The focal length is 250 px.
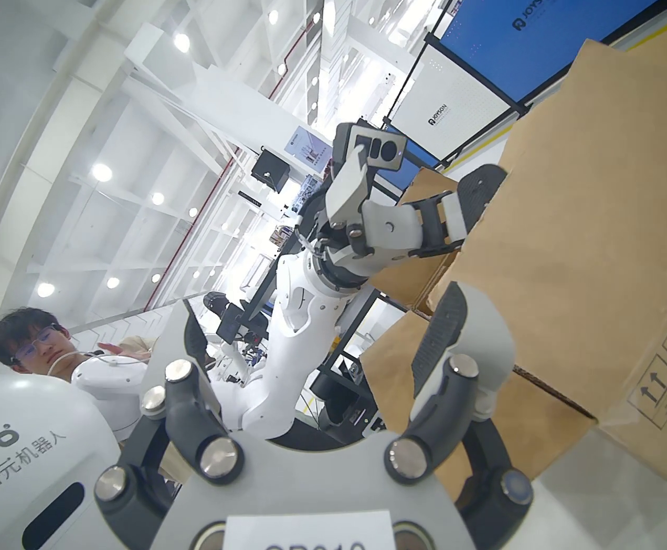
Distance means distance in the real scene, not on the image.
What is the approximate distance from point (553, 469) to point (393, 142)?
392 mm

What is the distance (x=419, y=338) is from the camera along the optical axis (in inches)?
13.78

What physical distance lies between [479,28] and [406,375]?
2.906 meters

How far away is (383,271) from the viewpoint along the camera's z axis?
45.2 cm

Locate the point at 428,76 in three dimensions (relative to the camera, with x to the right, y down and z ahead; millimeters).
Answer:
(974, -2039, 2614)

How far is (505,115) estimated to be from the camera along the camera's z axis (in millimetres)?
2587

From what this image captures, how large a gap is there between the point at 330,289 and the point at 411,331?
0.164 m

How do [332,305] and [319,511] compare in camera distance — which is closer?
[319,511]

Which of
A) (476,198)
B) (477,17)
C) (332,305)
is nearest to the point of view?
(476,198)

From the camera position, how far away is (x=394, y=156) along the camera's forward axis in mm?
250

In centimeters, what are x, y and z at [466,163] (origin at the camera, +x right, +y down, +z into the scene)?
(154.7, -128.4, 303.9)

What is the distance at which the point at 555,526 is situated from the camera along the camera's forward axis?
239mm

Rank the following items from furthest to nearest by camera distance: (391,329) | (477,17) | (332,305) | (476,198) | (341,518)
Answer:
(477,17) > (391,329) > (332,305) > (476,198) > (341,518)

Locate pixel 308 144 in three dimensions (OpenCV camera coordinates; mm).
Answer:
(-464, -2140, 4316)

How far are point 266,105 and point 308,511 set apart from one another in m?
5.180

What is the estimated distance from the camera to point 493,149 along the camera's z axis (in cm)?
256.1

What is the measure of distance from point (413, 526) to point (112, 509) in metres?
0.071

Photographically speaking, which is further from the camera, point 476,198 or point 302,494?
point 476,198

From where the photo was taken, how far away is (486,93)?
246.8cm

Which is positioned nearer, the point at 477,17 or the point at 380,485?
the point at 380,485

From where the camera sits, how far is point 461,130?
307.0 cm

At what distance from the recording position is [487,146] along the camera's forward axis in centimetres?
274.0
